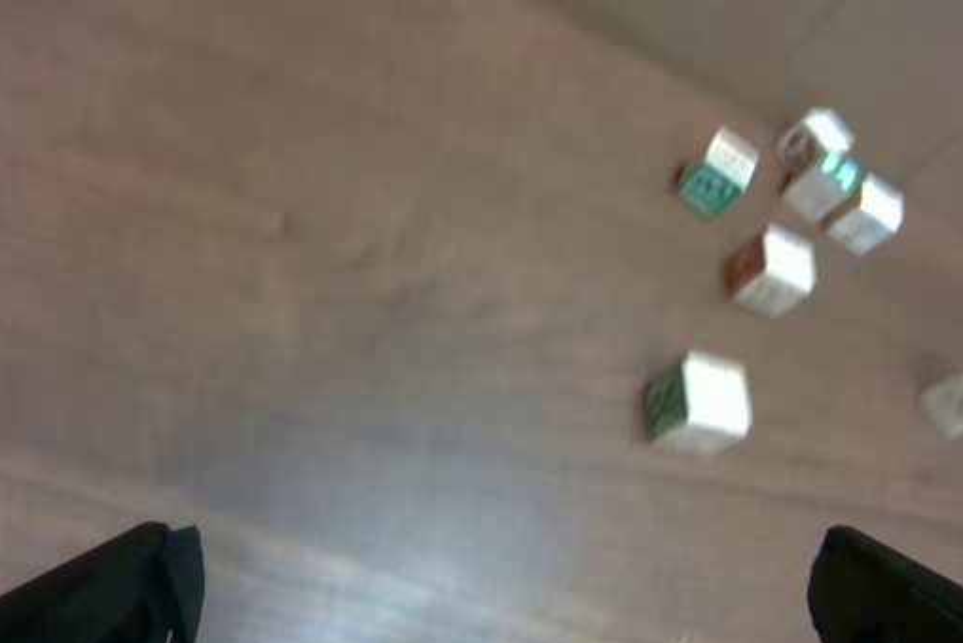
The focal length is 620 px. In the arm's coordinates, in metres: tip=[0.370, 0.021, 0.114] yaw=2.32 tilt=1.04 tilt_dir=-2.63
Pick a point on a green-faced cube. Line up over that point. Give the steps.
Green-faced cube: at (698, 399)
Where the gripper would land: (334, 636)
Error right in the image ≈ 0.135 m
Error up in the image ≈ 0.094 m
Image right, in the arm's axes = (cos(yaw), sin(yaw)) = (cos(2.32), sin(2.32)) = (-0.681, 0.732)
Image up, in the arm's axes = (-sin(yaw), cos(yaw)) = (-0.732, -0.681)
Move = error right * image right + error up * image up = 0.135 * (-0.681, 0.732) + 0.094 * (-0.732, -0.681) = (-0.161, 0.035) m
Goal = tip + move = (0.370, 0.021) + (-0.161, 0.035) = (0.209, 0.056) m
Length of the move = sqrt((-0.161)^2 + 0.035^2) = 0.165 m
Lined up to begin with (within 0.02 m)? 0.165 >= 0.02, so no
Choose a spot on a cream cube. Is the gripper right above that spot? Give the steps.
Cream cube: at (770, 266)
Where the gripper would land: (334, 636)
Error right in the image ≈ 0.201 m
Error up in the image ≈ 0.186 m
Image right, in the arm's axes = (cos(yaw), sin(yaw)) = (cos(2.32), sin(2.32)) = (-0.681, 0.732)
Image up, in the arm's axes = (-sin(yaw), cos(yaw)) = (-0.732, -0.681)
Move = error right * image right + error up * image up = 0.201 * (-0.681, 0.732) + 0.186 * (-0.732, -0.681) = (-0.273, 0.020) m
Goal = tip + move = (0.370, 0.021) + (-0.273, 0.020) = (0.097, 0.041) m
Length of the move = sqrt((-0.273)^2 + 0.020^2) = 0.274 m
Lined up (within 0.02 m)? 0.274 >= 0.02, so no
